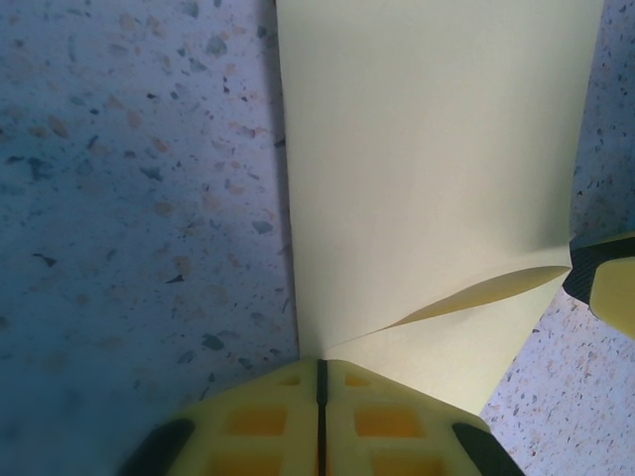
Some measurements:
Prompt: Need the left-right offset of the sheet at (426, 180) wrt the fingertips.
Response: Roughly 2.6 centimeters right.

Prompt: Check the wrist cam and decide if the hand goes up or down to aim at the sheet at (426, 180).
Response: Go up to aim at the sheet at (426, 180).

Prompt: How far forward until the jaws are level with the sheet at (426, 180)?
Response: Estimated 2.5 centimeters.

